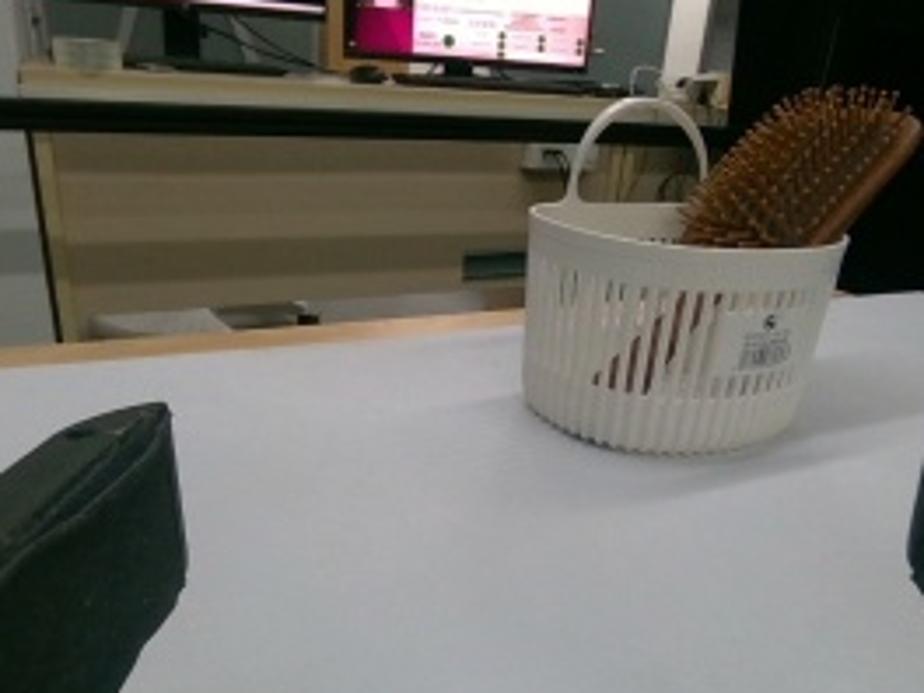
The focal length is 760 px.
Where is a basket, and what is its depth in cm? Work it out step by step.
Location: (673, 327)
Endpoints: (531, 243), (816, 328)
Apparent size = sqrt((816 - 531)^2 + (328 - 243)^2) = 297 px
Real size ≈ 13.9 cm
Distance = focal length * real size / apparent size = 760 * 13.9 / 297 = 35.6 cm
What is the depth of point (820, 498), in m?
0.332
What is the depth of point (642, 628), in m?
0.247
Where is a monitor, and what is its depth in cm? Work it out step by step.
Location: (456, 15)
Endpoints: (344, 17), (589, 17)
Apparent size = 589 - 344 = 245 px
Real size ≈ 59.0 cm
Distance = focal length * real size / apparent size = 760 * 59.0 / 245 = 183.0 cm
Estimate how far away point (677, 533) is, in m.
0.299
